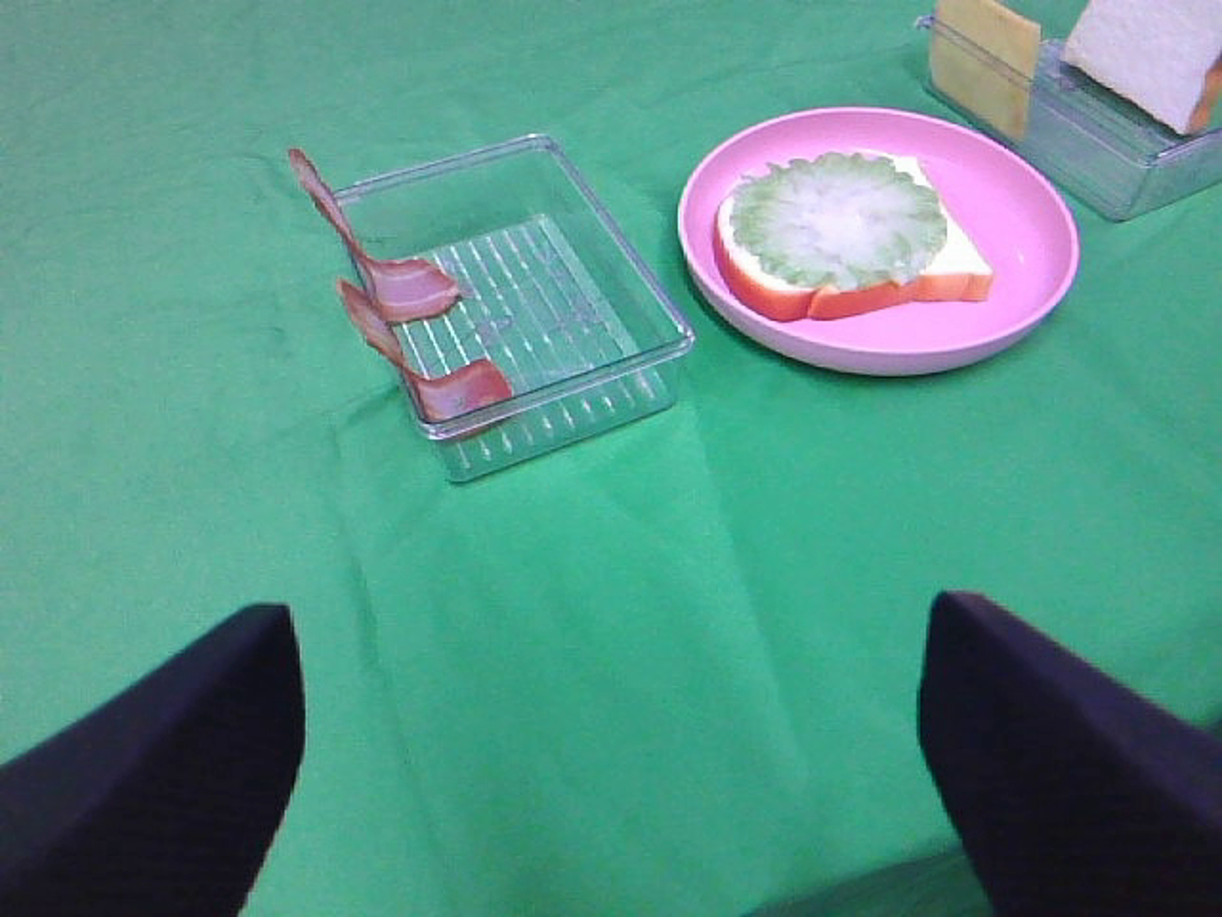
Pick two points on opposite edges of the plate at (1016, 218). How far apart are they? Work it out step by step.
True span ≈ 20.7 cm
Edges: (679, 229), (1077, 253)
Span in pixels = √((1077 − 679)² + (253 − 229)²) = 399 px
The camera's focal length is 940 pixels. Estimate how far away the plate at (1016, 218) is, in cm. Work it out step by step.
Distance = focal length × true span ÷ span in pixels = 940 × 20.7 ÷ 399 = 48.8 cm
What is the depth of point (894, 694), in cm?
37.2
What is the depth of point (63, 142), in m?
0.64
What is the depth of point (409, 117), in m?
0.65
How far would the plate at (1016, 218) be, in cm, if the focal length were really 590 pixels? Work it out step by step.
Distance = focal length × true span ÷ span in pixels = 590 × 20.7 ÷ 399 = 30.6 cm
